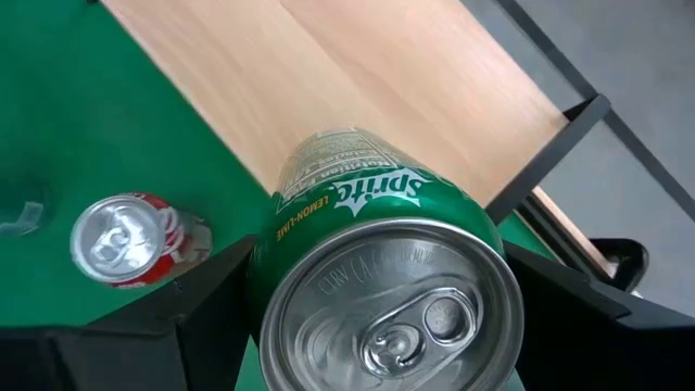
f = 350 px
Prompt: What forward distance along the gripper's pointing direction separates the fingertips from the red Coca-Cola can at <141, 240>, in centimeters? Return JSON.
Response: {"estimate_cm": 10.2}

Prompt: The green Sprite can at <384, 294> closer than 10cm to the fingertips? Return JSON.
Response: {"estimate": true}

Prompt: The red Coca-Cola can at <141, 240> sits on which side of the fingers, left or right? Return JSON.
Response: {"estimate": "left"}

